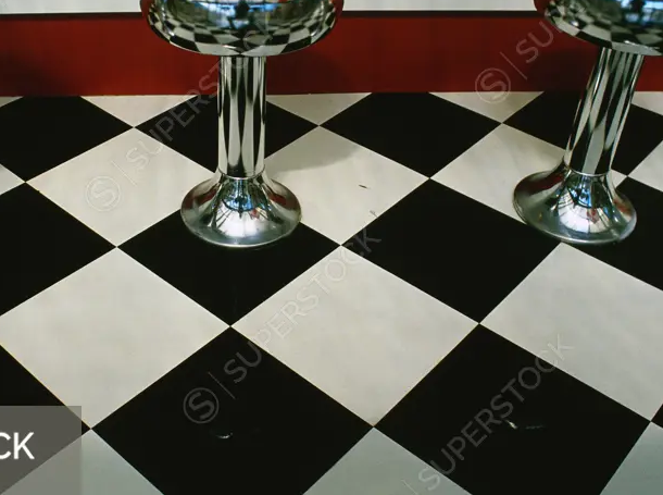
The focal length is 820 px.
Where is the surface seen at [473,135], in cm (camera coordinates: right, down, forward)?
(39, -31, 228)

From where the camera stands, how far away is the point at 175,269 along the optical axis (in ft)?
5.96

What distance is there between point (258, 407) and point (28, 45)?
4.41ft

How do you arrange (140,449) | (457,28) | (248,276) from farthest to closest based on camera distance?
(457,28), (248,276), (140,449)

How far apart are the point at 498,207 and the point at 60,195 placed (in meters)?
1.09

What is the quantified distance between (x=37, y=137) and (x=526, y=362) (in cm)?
141

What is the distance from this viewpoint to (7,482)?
139cm

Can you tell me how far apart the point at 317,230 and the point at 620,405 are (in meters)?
0.75

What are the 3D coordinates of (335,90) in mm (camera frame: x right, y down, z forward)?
(11, -472, 2435)

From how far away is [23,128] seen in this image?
222cm

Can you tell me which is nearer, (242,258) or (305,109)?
(242,258)

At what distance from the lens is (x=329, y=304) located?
69.1 inches

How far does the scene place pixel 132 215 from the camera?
1.95 metres

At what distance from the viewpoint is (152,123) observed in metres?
2.27

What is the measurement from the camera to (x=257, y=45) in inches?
59.1

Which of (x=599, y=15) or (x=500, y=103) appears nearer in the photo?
(x=599, y=15)

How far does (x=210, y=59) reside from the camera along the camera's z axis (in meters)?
2.34

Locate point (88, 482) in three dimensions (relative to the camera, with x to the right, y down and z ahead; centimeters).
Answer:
(-41, 40, 140)

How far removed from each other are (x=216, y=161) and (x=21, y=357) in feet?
2.52

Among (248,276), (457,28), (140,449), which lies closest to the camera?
(140,449)

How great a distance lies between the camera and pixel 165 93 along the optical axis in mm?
2396

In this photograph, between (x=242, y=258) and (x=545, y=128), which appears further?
(x=545, y=128)

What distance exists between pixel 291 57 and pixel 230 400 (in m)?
1.17
